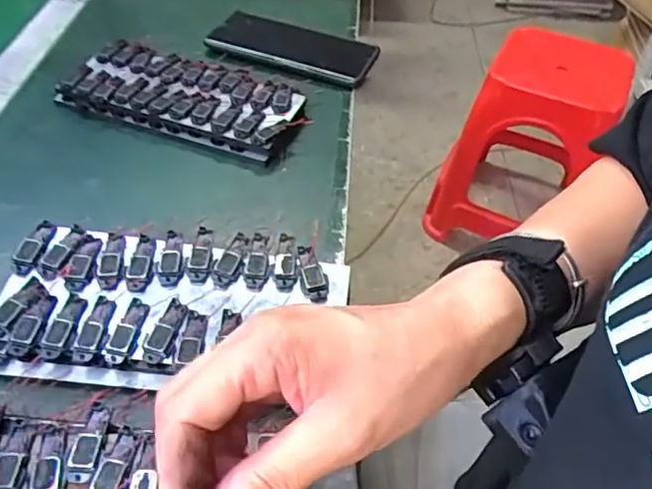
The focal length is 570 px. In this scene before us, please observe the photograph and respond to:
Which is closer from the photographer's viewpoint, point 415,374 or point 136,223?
point 415,374

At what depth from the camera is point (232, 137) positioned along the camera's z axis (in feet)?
1.500

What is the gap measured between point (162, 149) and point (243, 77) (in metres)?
0.099

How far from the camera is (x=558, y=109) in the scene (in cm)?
114.4

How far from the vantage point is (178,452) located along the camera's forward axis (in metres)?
0.196

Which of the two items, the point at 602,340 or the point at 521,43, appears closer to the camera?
the point at 602,340

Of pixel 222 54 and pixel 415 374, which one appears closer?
pixel 415 374

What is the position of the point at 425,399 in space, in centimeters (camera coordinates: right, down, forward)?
(3.8, 5.8, 21.6)

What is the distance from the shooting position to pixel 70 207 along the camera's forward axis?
444 mm

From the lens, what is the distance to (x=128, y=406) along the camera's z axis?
0.314 metres

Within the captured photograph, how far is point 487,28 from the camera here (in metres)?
2.052

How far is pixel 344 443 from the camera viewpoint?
0.204m

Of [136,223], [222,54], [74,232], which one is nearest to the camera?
[74,232]

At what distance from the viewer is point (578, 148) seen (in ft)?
3.942

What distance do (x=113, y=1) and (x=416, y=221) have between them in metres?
0.956

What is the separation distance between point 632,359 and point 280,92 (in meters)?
0.369

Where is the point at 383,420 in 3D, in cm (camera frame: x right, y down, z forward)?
(2.1, 6.4, 20.9)

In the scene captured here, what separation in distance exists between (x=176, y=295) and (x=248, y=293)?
0.139 feet

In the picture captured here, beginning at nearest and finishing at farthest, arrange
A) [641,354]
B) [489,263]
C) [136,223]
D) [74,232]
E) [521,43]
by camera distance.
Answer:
1. [641,354]
2. [489,263]
3. [74,232]
4. [136,223]
5. [521,43]

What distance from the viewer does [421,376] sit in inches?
8.43

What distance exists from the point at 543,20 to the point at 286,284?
7.326 feet

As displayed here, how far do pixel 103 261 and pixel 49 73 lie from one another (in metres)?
0.277

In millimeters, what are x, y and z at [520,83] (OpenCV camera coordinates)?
(390, -323, 1149)
